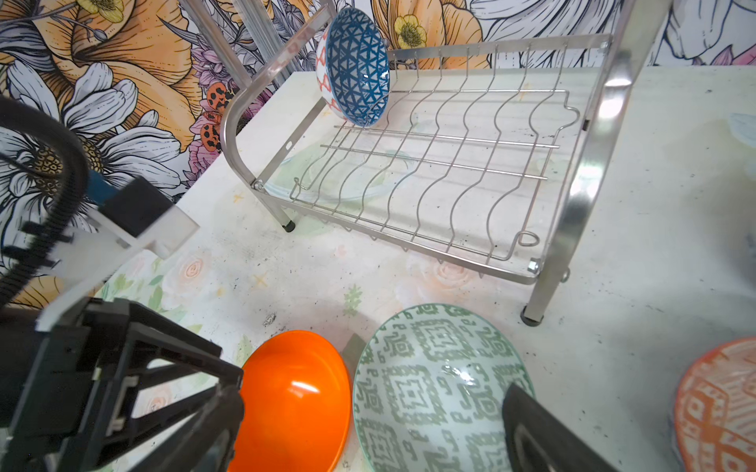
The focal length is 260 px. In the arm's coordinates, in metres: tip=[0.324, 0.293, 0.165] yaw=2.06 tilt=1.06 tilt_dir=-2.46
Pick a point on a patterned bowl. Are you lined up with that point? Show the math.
Patterned bowl: pixel (439, 366)
Spot straight below the gripper: (429, 416)
Offset right in the picture ≈ 0.014 m
Offset up in the picture ≈ 0.035 m
Picture right, in the arm's axes = (cos(yaw), sin(yaw)) = (cos(2.06), sin(2.06)) = (-0.470, 0.883)
Picture up, in the arm's axes = (-sin(yaw), cos(yaw)) = (-0.883, -0.470)
Move = offset right · picture right + offset up · picture up = 0.014 · (-0.470, 0.883) + 0.035 · (-0.883, -0.470) = (-0.037, -0.004) m
New position = tip + move = (0.324, 0.293) + (-0.037, -0.004) = (0.287, 0.289) m
Distance to move = √((-0.037)² + (-0.004)²) = 0.037 m
Lined up (within 0.02 m)? 0.037 ≥ 0.02, so no
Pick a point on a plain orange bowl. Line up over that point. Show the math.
Plain orange bowl: pixel (295, 387)
Spot straight below the gripper: (429, 416)
Offset right in the picture ≈ -0.119 m
Offset up in the picture ≈ 0.024 m
Picture right, in the arm's axes = (cos(yaw), sin(yaw)) = (cos(2.06), sin(2.06)) = (-0.470, 0.883)
Picture up, in the arm's axes = (-sin(yaw), cos(yaw)) = (-0.883, -0.470)
Move = offset right · picture right + offset up · picture up = -0.119 · (-0.470, 0.883) + 0.024 · (-0.883, -0.470) = (0.035, -0.116) m
New position = tip + move = (0.324, 0.293) + (0.035, -0.116) = (0.359, 0.177) m
Distance to move = √(0.035² + (-0.116)²) = 0.121 m
Already lined up (within 0.02 m)? 0.121 ≥ 0.02, so no
